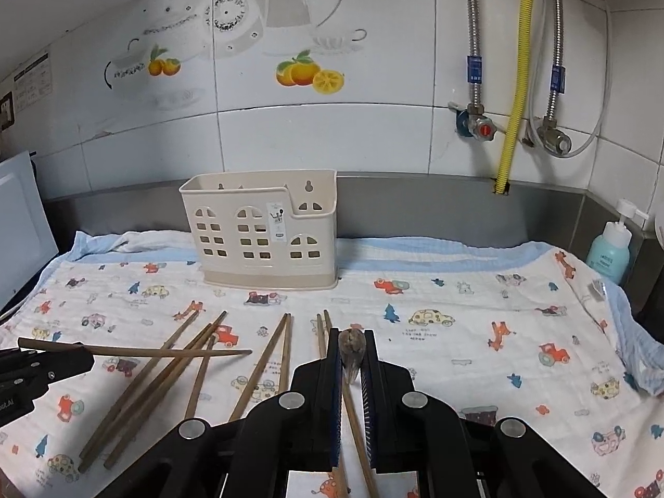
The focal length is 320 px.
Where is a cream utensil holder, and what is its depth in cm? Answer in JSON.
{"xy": [259, 228], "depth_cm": 37.0}
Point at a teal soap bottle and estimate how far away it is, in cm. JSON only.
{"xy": [608, 254], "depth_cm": 34.2}
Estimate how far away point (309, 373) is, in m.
0.084
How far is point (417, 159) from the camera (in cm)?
47.3
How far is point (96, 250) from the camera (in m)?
0.499
